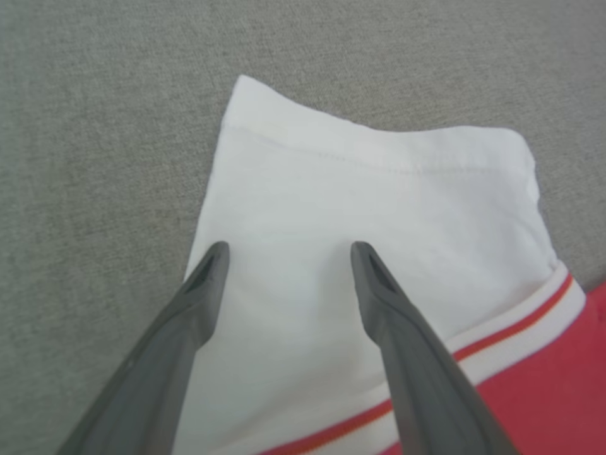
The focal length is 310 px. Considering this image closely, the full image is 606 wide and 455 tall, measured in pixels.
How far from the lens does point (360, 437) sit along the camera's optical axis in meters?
0.09

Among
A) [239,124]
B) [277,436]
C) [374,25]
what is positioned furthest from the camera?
[374,25]

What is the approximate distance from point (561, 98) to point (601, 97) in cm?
3.2

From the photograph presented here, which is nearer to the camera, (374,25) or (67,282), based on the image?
(67,282)

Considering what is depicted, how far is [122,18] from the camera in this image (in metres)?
0.11

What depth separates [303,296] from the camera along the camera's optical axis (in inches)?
3.79

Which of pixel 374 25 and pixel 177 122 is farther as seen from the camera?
pixel 374 25

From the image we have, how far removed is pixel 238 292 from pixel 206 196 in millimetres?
33

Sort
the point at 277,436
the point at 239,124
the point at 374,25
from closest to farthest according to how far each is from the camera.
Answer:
the point at 277,436 → the point at 239,124 → the point at 374,25

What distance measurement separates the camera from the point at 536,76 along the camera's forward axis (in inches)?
5.92

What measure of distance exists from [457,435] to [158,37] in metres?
0.15

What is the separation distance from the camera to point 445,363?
0.06m

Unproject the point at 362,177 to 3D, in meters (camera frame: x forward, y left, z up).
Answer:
(0.112, -0.021, 0.018)

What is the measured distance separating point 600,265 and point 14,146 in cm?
22.5

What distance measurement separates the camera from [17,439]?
0.07 m

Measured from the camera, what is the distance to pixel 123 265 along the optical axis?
8.8 cm

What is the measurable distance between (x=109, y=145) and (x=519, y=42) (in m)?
0.20

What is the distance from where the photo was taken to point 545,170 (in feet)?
0.44

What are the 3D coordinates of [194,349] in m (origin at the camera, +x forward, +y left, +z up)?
(0.073, 0.026, -0.029)

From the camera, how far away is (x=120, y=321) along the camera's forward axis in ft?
0.28

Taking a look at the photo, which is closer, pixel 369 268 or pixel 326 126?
pixel 369 268

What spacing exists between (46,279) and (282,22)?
12.7 centimetres

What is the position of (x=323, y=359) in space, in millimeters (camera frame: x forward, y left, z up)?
(92, -6, -39)
